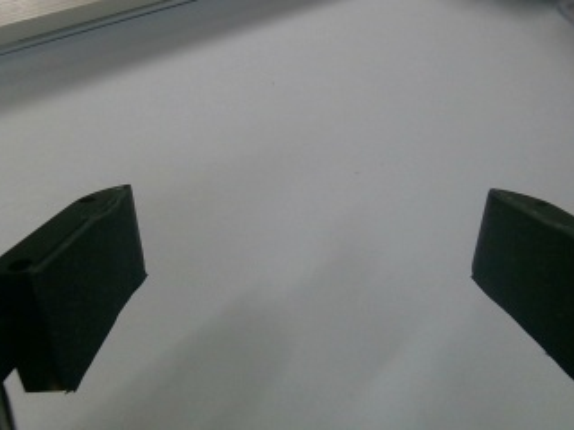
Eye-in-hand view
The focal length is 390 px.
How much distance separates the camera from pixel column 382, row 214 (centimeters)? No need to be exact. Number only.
18

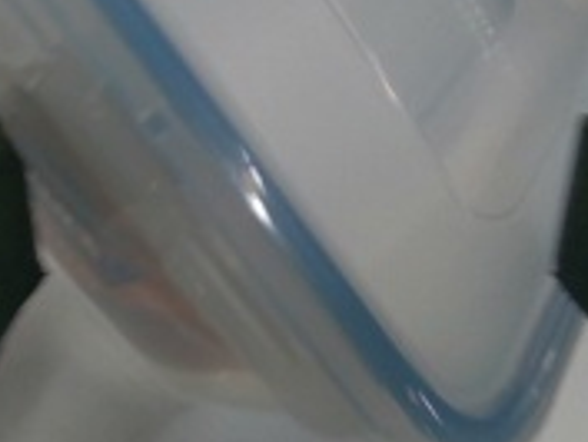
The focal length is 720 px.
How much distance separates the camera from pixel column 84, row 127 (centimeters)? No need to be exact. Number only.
9

